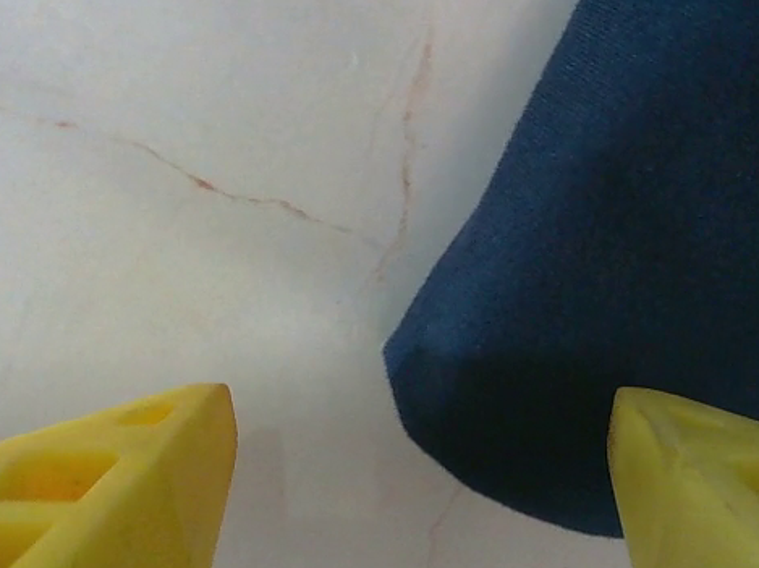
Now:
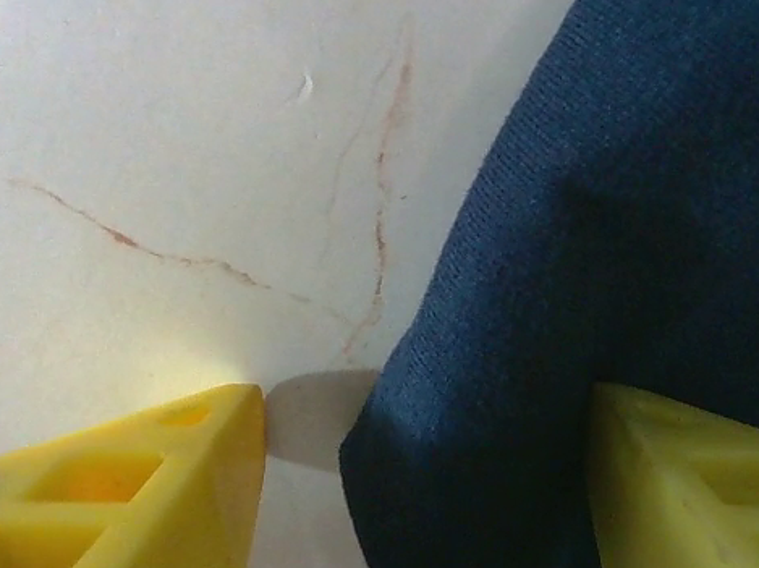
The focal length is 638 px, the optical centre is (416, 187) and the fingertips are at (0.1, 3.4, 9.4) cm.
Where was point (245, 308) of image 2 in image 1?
[298, 239]
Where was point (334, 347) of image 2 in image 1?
[368, 268]
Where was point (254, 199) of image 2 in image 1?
[309, 149]
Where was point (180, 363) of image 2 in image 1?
[243, 287]
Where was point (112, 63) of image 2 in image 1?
[202, 42]
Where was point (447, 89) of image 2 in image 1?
[459, 63]
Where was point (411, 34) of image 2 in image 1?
[432, 21]
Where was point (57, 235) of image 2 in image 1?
[150, 183]
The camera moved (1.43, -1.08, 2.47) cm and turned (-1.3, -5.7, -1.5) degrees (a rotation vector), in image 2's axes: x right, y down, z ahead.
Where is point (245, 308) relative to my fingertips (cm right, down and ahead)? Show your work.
Match in image 1: (298, 239)
Lens distortion: small
Without the rotation = (298, 239) rotated by (1.3, 5.7, 1.5) degrees = (362, 222)
Disparity in x = 362 - 245 = 117 px
Pixels from centre = 362 - 416 = -54 px
Depth = (focal length * move right - pixels from centre * move ahead) / disparity = (638 * 1.43 - (-54) * 2.47) / 117 = (912.34 - (-133.38)) / 117 = 1045.72 / 117 = 8.9 cm
Right of the camera = (x - centre x) * depth / focal length = (245 - 416) * 8.9 / 638 = -2.4 cm
Down from the camera = (y - centre y) * depth / focal length = (308 - 187) * 8.9 / 638 = 1.7 cm
Offset = (right, down, depth) - fingertips = (-2.4, 1.7, 8.9) - (0.1, 3.4, 9.4) = (-2.5, -1.7, -0.5) cm
Would closing now pinch that exact spot? maybe
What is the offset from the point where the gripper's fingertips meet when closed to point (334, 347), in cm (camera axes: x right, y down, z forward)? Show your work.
Match in image 1: (368, 268)
Lens distortion: small
Without the rotation = (368, 268) rotated by (1.3, 5.7, 1.5) degrees = (430, 253)
Disparity in x = 430 - 334 = 96 px
Pixels from centre = 430 - 416 = 14 px
Depth = (focal length * move right - pixels from centre * move ahead) / disparity = (638 * 1.43 - 14 * 2.47) / 96 = (912.34 - 34.58) / 96 = 877.76 / 96 = 9.1 cm
Right of the camera = (x - centre x) * depth / focal length = (334 - 416) * 9.1 / 638 = -1.2 cm
Down from the camera = (y - centre y) * depth / focal length = (347 - 187) * 9.1 / 638 = 2.3 cm
Offset = (right, down, depth) - fingertips = (-1.2, 2.3, 9.1) - (0.1, 3.4, 9.4) = (-1.3, -1.1, -0.3) cm
Would closing now pinch that exact spot? maybe
